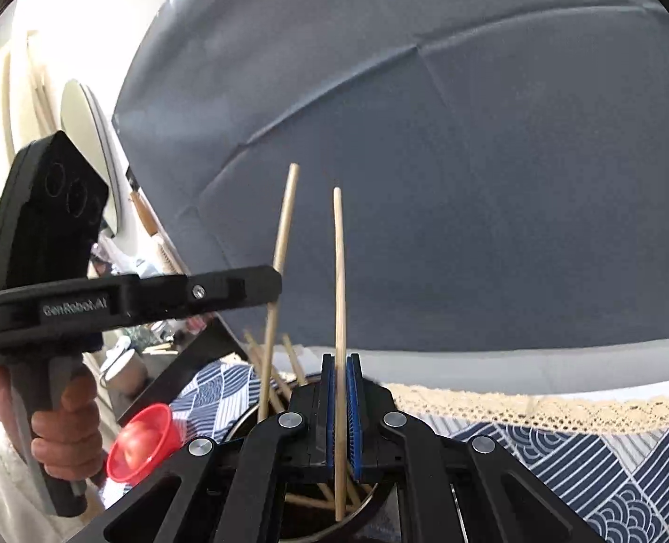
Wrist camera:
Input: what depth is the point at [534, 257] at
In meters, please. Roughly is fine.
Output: 0.20 m
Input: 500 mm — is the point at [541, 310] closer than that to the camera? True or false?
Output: true
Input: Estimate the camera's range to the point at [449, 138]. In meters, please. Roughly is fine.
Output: 0.19 m
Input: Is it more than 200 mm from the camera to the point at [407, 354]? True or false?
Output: true
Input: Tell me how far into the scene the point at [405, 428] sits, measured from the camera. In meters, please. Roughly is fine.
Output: 0.07 m
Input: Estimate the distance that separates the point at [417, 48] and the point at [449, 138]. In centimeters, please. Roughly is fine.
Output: 7 cm
